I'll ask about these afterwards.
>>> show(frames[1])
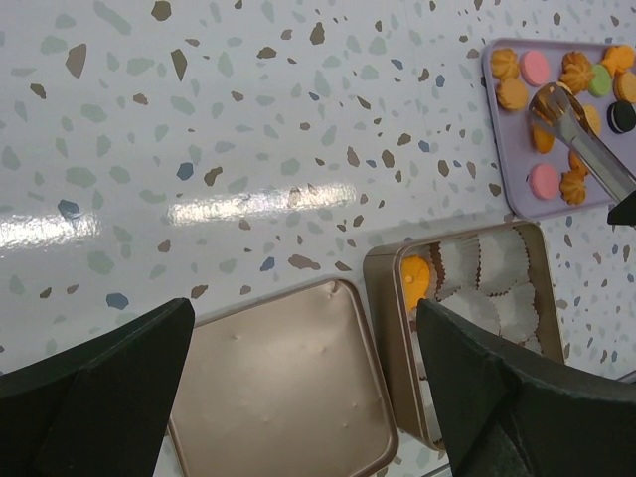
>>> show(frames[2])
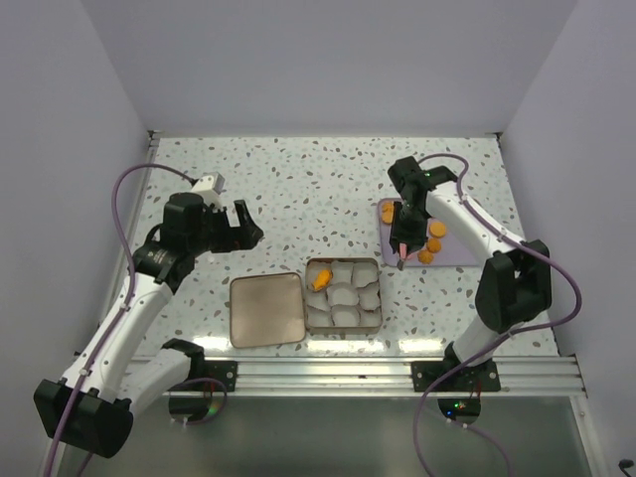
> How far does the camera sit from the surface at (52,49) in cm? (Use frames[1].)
28.4
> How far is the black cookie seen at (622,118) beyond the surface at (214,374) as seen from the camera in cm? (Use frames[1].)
22.4
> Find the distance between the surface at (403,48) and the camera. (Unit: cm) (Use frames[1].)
41.1
